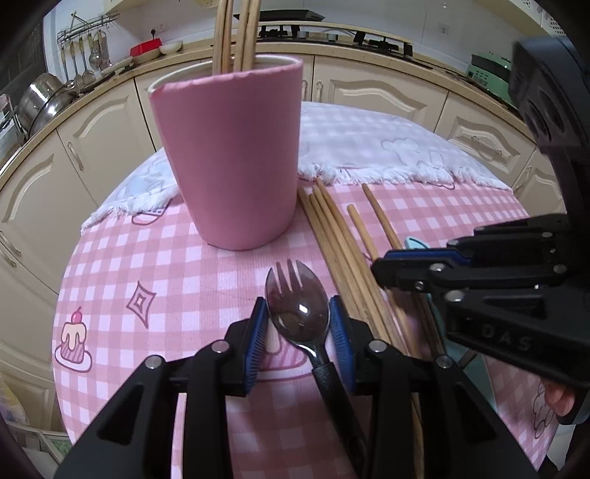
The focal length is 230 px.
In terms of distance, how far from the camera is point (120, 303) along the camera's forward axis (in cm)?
12.0

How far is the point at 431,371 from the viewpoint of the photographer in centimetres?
6.3

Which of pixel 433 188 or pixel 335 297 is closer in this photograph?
pixel 335 297

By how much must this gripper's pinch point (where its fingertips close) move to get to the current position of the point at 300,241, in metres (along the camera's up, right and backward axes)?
(0.039, 0.003, -0.026)

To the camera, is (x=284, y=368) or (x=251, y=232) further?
(x=251, y=232)

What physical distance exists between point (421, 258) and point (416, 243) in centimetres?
5.2

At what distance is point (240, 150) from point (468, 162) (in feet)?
1.048

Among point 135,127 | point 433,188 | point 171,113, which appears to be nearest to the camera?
point 171,113

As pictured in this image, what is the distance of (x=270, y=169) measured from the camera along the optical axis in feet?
0.361

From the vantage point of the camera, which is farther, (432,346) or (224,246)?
(224,246)

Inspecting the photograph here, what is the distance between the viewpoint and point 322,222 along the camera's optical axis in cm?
16.5

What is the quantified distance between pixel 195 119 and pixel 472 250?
6.03 inches

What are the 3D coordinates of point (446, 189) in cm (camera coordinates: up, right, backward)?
(6.3, 16.2, -20.4)

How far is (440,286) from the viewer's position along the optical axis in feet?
0.288

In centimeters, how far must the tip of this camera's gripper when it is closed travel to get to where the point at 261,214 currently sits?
5.7

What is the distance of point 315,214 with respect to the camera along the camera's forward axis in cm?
16.9

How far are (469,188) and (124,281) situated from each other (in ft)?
1.180

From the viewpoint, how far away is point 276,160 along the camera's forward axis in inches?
4.28

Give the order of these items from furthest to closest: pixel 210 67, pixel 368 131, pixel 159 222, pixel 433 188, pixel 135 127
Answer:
pixel 135 127, pixel 368 131, pixel 433 188, pixel 159 222, pixel 210 67

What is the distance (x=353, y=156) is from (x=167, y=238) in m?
0.189

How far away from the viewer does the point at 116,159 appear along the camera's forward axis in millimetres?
725

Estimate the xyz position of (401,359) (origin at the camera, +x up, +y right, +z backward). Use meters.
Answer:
(-0.041, 0.038, -0.069)

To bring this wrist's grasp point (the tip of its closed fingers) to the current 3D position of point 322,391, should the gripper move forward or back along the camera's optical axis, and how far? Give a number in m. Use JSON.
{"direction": "back", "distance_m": 0.033}

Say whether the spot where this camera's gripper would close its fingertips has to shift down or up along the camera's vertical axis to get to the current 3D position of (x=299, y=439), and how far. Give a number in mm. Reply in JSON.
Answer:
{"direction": "down", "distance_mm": 64}

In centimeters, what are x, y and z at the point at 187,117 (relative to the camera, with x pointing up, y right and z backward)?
(5.2, -4.4, -7.3)

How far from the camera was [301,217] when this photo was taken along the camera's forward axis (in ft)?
0.555

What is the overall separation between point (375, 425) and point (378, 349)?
0.109 ft
